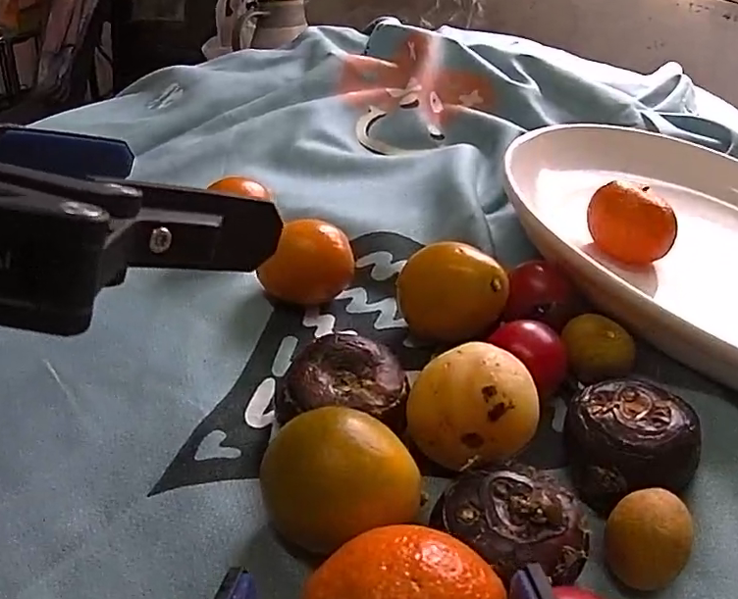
Input: Depth to pixel (250,417), please. Use centimetres. Digits only.
Output: 19.3
Input: Depth to pixel (2,235), please. Use centimetres. Digits only.
Output: 8.0
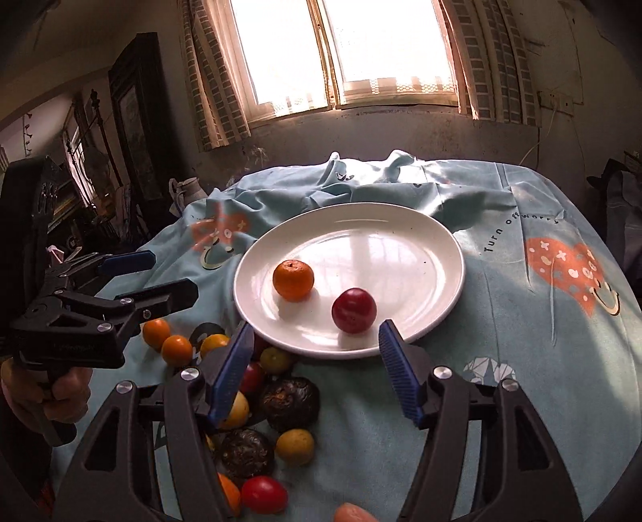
Input: Depth to pixel (349,241), please. Use centimetres. Digits only.
Output: 33.2
Input: Depth to pixel (525,260), please. Use centimetres. Digits only.
Output: 21.6
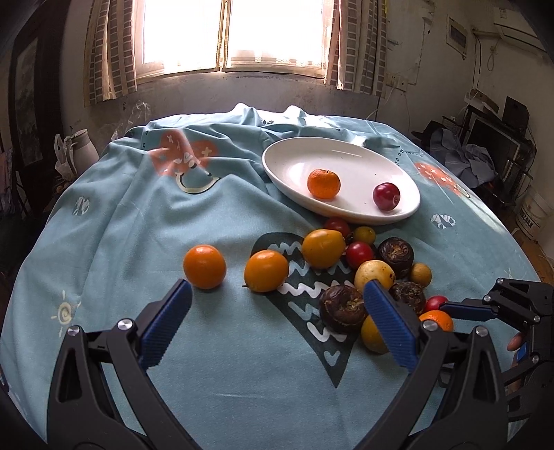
Input: Depth to pixel (311,146), please. Use centimetres. Digits only.
Output: 39.3
Input: Depth to pixel (271,344), please. Use centimetres. Digits only.
Output: 14.3
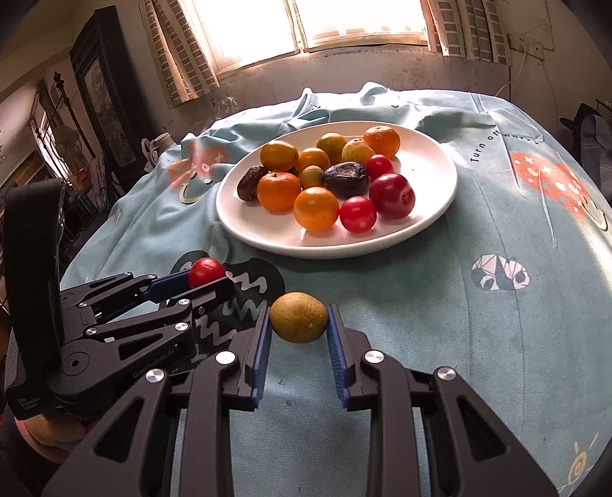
Input: Depth to pixel (484,176), please. Use centimetres. Digits only.
Output: 20.4
Input: Depth to pixel (318,333), please. Use centimetres. Digits only.
Output: 10.9
